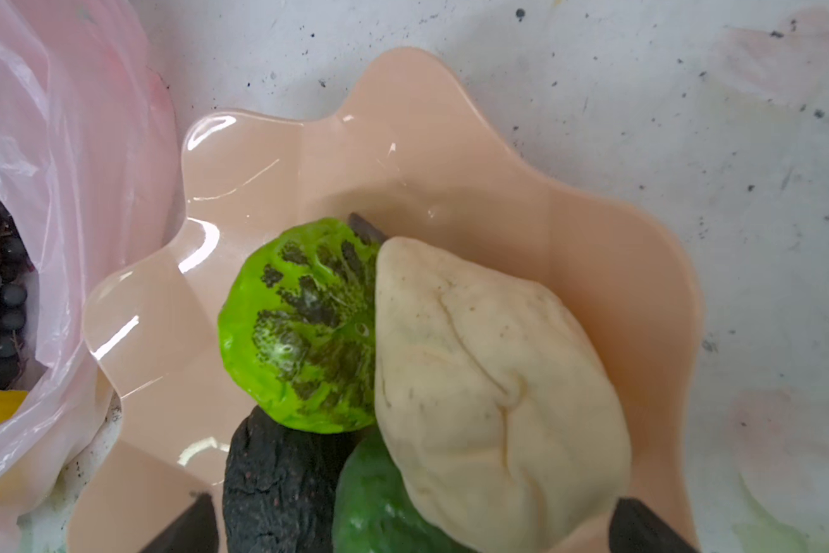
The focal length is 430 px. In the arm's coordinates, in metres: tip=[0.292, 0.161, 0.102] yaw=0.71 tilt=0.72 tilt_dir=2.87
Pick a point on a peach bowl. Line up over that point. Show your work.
Peach bowl: pixel (408, 160)
Going straight down, the gripper lands at: (429, 506)
Error right in the image ~ -0.026 m
Error up in the image ~ 0.100 m
Image right, in the arm's axes = (cos(yaw), sin(yaw)) = (cos(0.71), sin(0.71)) = (0.758, 0.652)
Image up, in the arm's axes = (-sin(yaw), cos(yaw)) = (-0.652, 0.758)
Move = error right * image right + error up * image up = -0.026 * (0.758, 0.652) + 0.100 * (-0.652, 0.758) = (-0.085, 0.059) m
Goal = tip + move = (0.292, 0.161) + (-0.085, 0.059) = (0.207, 0.220) m
Length of the move = sqrt((-0.085)**2 + 0.059**2) = 0.103 m
Lined up before moving (within 0.02 m)? 0.103 >= 0.02, so no
